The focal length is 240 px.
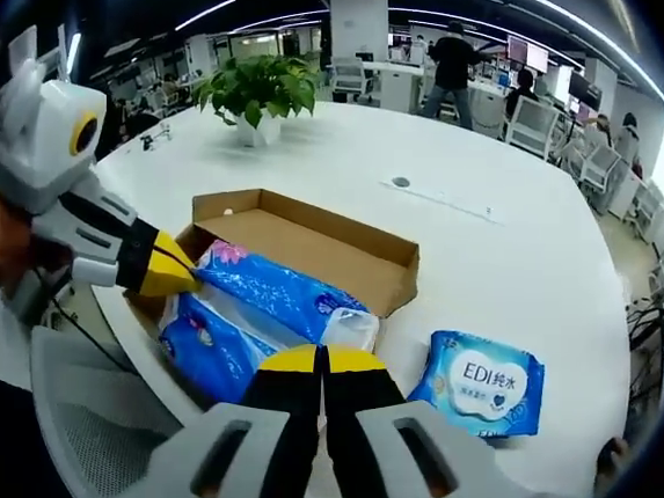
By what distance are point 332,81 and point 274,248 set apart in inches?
138.05

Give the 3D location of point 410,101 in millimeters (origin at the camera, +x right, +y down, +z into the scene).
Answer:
(1010, -1828, 2532)

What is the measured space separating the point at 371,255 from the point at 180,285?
280 mm

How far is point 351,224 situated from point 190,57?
7295mm

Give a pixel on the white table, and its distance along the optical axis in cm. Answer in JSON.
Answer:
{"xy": [494, 242], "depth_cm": 39.6}

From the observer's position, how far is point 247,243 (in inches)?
11.85

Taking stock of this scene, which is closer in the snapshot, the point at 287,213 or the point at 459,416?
the point at 459,416

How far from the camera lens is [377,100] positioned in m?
2.868

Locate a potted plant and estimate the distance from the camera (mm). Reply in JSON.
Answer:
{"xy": [256, 93], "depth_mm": 532}

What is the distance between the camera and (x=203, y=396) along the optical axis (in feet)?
0.766

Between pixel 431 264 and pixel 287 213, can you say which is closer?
pixel 431 264

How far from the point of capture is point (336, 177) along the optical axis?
0.549m

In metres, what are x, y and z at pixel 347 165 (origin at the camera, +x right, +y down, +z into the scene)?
(0.039, -0.211, 0.588)

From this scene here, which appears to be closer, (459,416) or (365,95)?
(459,416)

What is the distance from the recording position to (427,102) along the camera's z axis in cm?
227.9

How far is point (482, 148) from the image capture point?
2.280ft

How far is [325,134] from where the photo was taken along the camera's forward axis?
0.735 meters

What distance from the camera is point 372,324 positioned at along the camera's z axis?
0.455 ft

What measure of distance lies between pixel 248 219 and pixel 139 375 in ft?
1.030
